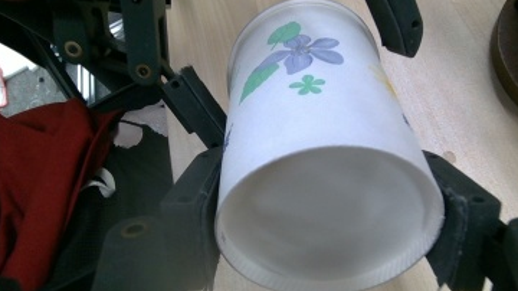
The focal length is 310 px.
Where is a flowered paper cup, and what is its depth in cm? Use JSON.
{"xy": [328, 218], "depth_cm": 6.4}
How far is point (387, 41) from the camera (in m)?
0.127
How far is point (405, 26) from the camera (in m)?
0.115
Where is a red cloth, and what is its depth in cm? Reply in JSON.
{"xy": [45, 146], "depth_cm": 26.1}
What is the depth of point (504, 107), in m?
0.152
